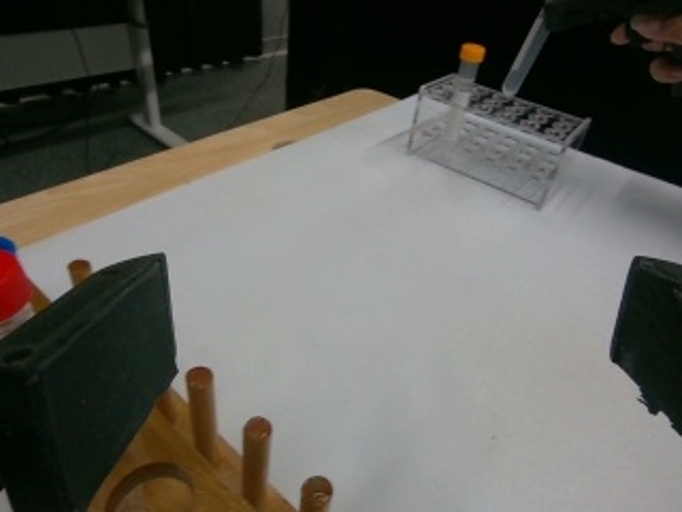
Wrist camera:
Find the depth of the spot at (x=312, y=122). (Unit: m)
0.594 m
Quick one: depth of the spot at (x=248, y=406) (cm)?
24.7 cm
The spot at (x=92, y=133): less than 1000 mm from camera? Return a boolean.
false
